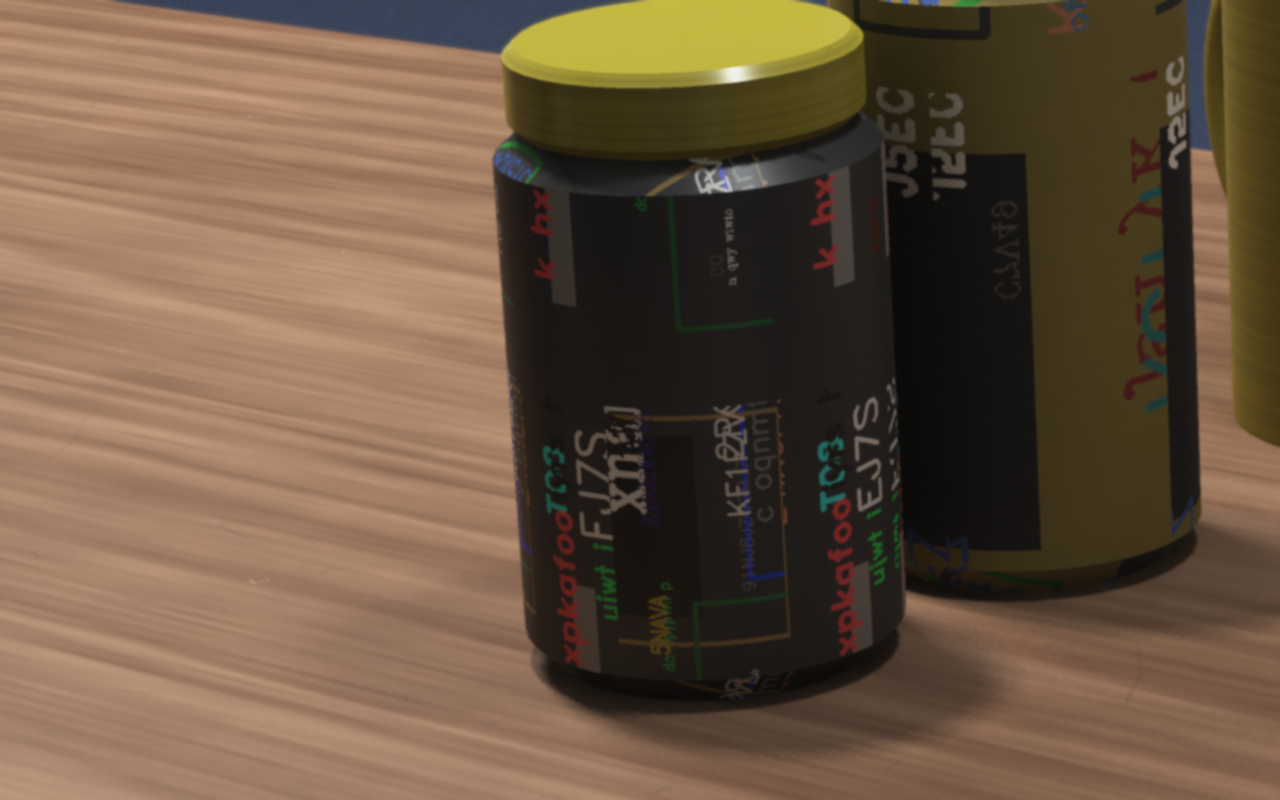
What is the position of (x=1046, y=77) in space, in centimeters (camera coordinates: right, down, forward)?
(7.2, -5.7, 89.5)

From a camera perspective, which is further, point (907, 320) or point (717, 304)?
point (907, 320)

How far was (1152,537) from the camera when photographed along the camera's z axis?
92.8 centimetres

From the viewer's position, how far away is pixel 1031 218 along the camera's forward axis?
0.903 metres

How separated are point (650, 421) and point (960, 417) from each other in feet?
0.251

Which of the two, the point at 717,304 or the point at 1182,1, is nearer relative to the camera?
the point at 717,304

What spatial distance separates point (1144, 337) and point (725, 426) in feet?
0.310

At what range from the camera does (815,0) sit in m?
4.735

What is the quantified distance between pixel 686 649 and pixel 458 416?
19.2cm

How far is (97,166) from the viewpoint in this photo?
1286 millimetres

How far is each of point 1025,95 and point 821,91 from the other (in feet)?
0.171

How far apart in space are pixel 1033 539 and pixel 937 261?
0.054 m

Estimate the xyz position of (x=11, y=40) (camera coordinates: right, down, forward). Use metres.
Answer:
(-0.178, -0.102, 1.436)

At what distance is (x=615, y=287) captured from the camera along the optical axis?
0.859 metres

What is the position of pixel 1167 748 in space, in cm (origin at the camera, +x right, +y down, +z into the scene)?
(8.8, 5.8, 84.9)

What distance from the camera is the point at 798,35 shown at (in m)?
0.872

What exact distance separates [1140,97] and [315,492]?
202mm

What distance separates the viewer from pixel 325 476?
1.023m

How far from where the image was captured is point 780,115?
2.804 ft

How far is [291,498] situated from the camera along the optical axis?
1.010 meters
